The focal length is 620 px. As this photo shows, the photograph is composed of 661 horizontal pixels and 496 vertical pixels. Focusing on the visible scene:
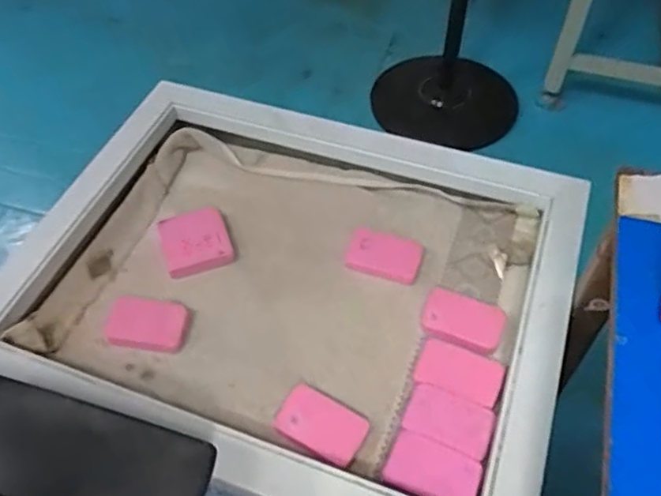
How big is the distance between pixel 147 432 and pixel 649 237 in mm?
354

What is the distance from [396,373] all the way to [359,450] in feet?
0.25

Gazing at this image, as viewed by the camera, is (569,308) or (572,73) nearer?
(569,308)

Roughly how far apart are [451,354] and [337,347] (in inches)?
4.06

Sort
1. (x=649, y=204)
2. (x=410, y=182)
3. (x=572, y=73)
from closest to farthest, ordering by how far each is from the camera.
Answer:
(x=649, y=204), (x=410, y=182), (x=572, y=73)

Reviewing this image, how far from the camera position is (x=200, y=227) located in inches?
25.57

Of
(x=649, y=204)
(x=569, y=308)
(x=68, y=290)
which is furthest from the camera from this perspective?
(x=68, y=290)

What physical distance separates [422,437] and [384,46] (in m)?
1.40

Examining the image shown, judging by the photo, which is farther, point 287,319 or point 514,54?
point 514,54

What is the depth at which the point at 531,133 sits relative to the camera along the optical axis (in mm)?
1703

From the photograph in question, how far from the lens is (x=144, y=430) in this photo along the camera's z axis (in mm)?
408

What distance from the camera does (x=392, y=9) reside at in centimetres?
174.8

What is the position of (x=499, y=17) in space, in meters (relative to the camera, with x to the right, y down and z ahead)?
(0.482, -0.658, 1.788)

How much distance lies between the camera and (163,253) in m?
0.64

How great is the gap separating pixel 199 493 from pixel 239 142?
43.9 centimetres

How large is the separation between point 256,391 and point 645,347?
1.037 feet

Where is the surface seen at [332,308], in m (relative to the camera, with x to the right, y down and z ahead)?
(0.002, 0.059, 0.606)

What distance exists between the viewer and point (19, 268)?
57.5cm

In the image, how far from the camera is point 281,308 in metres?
0.61

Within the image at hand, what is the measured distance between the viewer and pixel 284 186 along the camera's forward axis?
701 mm

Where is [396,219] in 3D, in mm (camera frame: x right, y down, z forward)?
(70, -30, 661)

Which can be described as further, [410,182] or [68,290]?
[410,182]

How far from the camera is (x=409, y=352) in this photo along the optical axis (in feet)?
1.86
